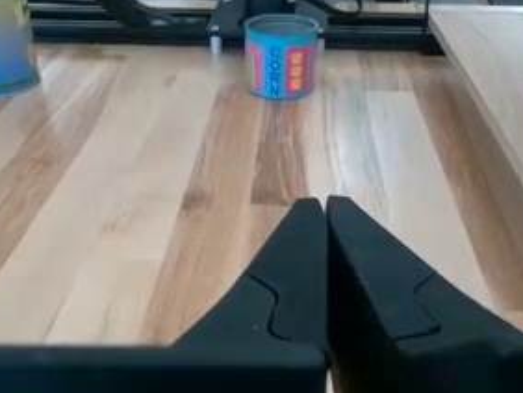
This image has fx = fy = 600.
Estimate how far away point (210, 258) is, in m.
0.349
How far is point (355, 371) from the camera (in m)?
0.076
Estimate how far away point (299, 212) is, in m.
0.098
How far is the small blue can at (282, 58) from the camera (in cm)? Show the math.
Physical size ≈ 7.7 cm
Edges: (282, 15), (282, 99)
Size in pixels = 99 - 15 = 84 px
Depth = focal length * physical size / size in pixels = 600 * 7.7 / 84 = 55.0 cm
